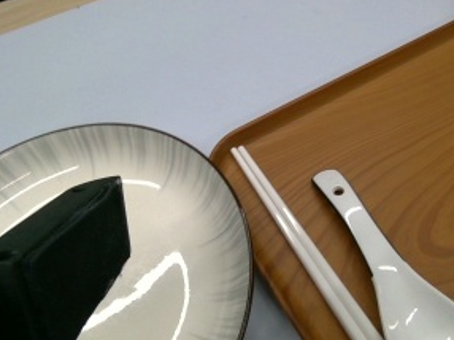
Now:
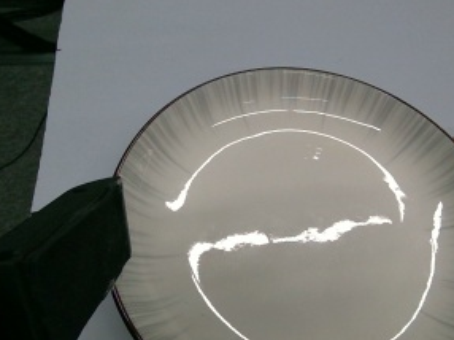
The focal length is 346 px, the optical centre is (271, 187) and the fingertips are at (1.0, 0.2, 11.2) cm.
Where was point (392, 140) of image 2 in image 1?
[159, 165]
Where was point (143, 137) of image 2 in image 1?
out of view
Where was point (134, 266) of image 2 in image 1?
out of view
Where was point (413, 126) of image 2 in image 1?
[167, 148]
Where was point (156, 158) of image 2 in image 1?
out of view
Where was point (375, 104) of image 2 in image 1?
[129, 138]
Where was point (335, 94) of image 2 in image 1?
[91, 142]
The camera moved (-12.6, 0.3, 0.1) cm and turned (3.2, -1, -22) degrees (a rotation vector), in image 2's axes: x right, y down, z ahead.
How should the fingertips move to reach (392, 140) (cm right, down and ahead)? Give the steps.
Match in image 1: (159, 165)
Lens distortion: small
Corrected for the turn = (159, 165) rotated by (-3.2, 1, 22) degrees = (179, 145)
Parallax in x = 179 - 392 = -213 px
Pixels from centre = 179 - 271 = -92 px
Depth = (focal length * move right - pixels from centre * move ahead) / parallax = (346 * (-12.6) - (-92) * 0.1) / (-213) = (-4359.6 - (-9.2)) / (-213) = -4350.4 / (-213) = 20.4 cm
Right of the camera = (x - centre x) * depth / focal length = (392 - 271) * 20.4 / 346 = 7.1 cm
Down from the camera = (y - centre y) * depth / focal length = (140 - 187) * 20.4 / 346 = -2.8 cm
Offset = (right, down, depth) - fingertips = (7.1, -2.8, 20.4) - (1.0, 0.2, 11.2) = (6.1, -3.0, 9.2) cm
Would the fingertips close on that exact spot? no
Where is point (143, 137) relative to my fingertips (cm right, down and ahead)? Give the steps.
Match in image 1: out of view, so can't triangulate
Estimated depth ~ 16.2 cm
Right of the camera = (x - centre x) * depth / focal length = (143 - 271) * 16.2 / 346 = -6.0 cm
Down from the camera = (y - centre y) * depth / focal length = (137 - 187) * 16.2 / 346 = -2.3 cm
Offset = (right, down, depth) - fingertips = (-6.0, -2.3, 16.2) - (1.0, 0.2, 11.2) = (-7.0, -2.5, 5.0) cm
Would the fingertips close on that exact spot? no
